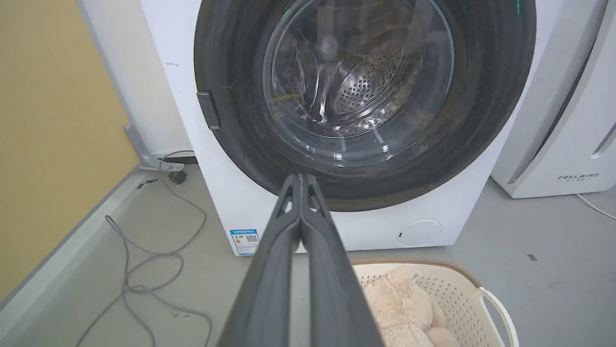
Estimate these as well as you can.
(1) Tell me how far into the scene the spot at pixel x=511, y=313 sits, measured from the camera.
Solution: 51.4 centimetres
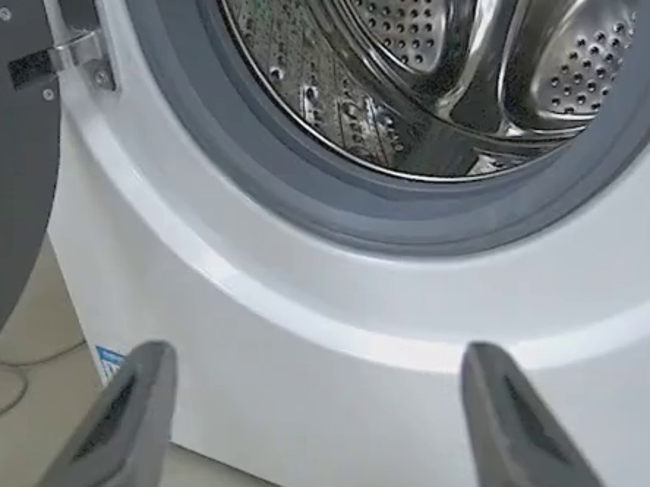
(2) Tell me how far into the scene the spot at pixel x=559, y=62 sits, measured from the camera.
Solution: 74.7 centimetres
